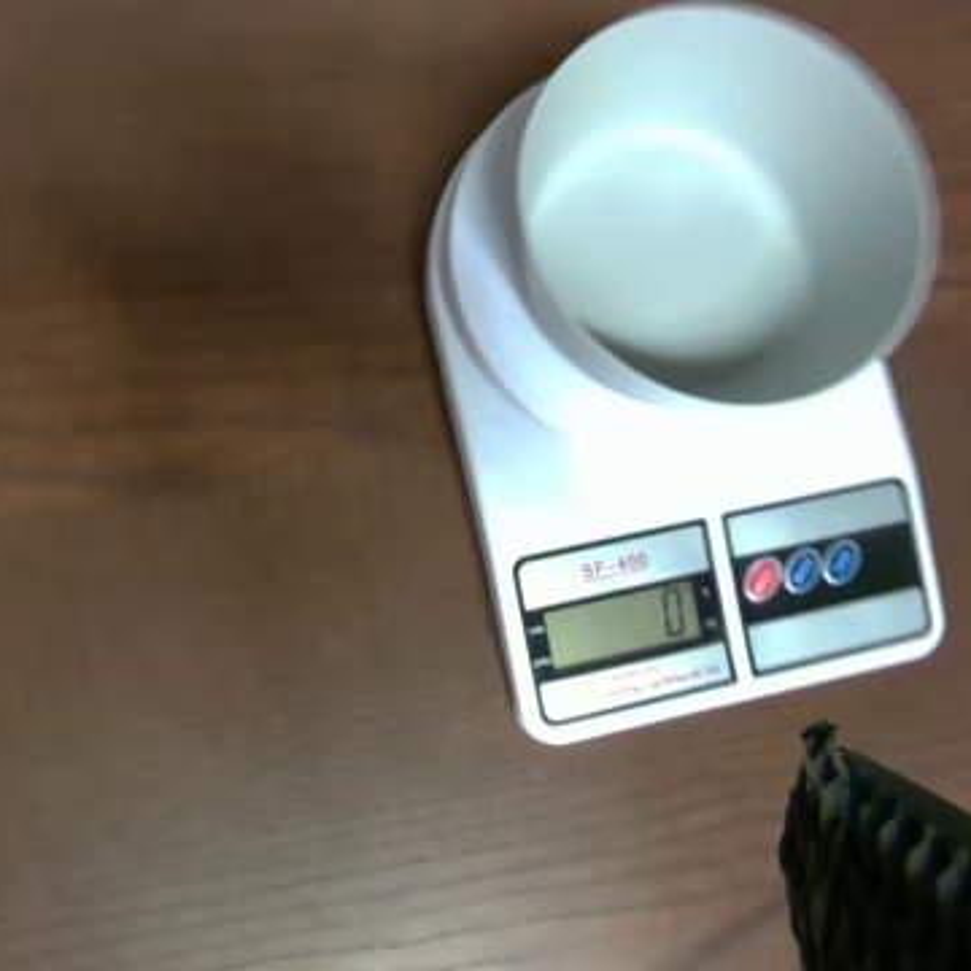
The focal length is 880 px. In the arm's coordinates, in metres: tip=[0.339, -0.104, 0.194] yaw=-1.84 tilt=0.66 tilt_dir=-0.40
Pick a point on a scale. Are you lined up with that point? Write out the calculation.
Scale: pixel (702, 527)
Where the gripper would land, going straight down: (320, 705)
Offset right in the picture ≈ 0.125 m
Offset up in the picture ≈ 0.058 m
Picture right, in the arm's axes = (cos(yaw), sin(yaw)) = (cos(-1.84), sin(-1.84)) = (-0.266, -0.964)
Picture up, in the arm's axes = (-sin(yaw), cos(yaw)) = (0.964, -0.266)
Move = offset right × picture right + offset up × picture up = 0.125 × (-0.266, -0.964) + 0.058 × (0.964, -0.266) = (0.023, -0.136) m
Goal = tip + move = (0.339, -0.104) + (0.023, -0.136) = (0.362, -0.240) m
Length of the move = √(0.023² + (-0.136)²) = 0.138 m
Lined up (within 0.02 m)? 0.138 ≥ 0.02, so no
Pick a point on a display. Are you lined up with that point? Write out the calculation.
Display: pixel (648, 619)
Where the gripper would land, going straight down: (320, 705)
Offset right in the picture ≈ 0.106 m
Offset up in the picture ≈ 0.028 m
Picture right, in the arm's axes = (cos(yaw), sin(yaw)) = (cos(-1.84), sin(-1.84)) = (-0.266, -0.964)
Picture up, in the arm's axes = (-sin(yaw), cos(yaw)) = (0.964, -0.266)
Move = offset right × picture right + offset up × picture up = 0.106 × (-0.266, -0.964) + 0.028 × (0.964, -0.266) = (-0.001, -0.110) m
Goal = tip + move = (0.339, -0.104) + (-0.001, -0.110) = (0.338, -0.214) m
Length of the move = √((-0.001)² + (-0.110)²) = 0.110 m
Lined up (within 0.02 m)? 0.110 ≥ 0.02, so no
